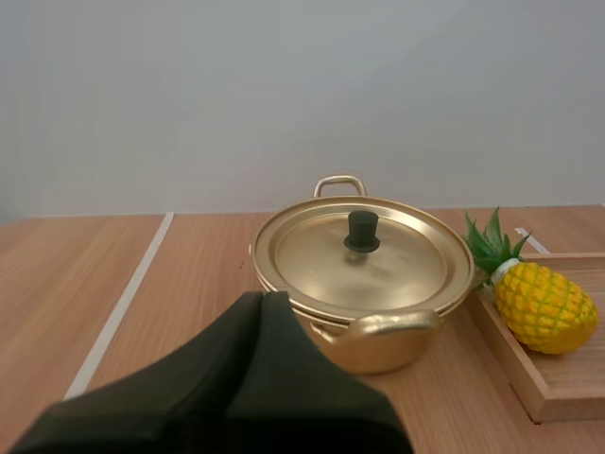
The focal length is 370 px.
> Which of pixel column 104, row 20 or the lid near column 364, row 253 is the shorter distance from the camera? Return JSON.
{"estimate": "lid near column 364, row 253"}
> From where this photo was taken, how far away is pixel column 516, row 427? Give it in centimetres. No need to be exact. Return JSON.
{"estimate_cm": 24}
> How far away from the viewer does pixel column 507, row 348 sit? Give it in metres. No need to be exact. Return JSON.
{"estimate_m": 0.27}
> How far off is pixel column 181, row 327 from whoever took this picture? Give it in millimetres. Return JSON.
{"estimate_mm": 316}
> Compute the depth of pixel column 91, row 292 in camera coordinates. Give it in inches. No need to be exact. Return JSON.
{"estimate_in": 14}
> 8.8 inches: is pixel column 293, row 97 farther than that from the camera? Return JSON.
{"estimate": true}
